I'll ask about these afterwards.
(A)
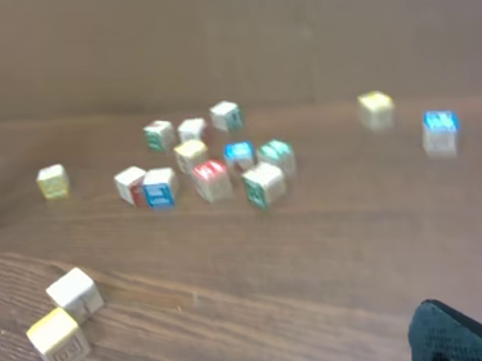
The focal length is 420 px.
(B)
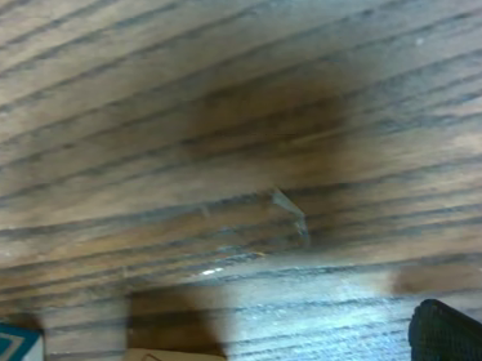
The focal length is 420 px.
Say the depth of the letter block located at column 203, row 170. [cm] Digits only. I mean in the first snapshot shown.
45.3
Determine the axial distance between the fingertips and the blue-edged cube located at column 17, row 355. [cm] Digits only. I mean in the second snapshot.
0.8
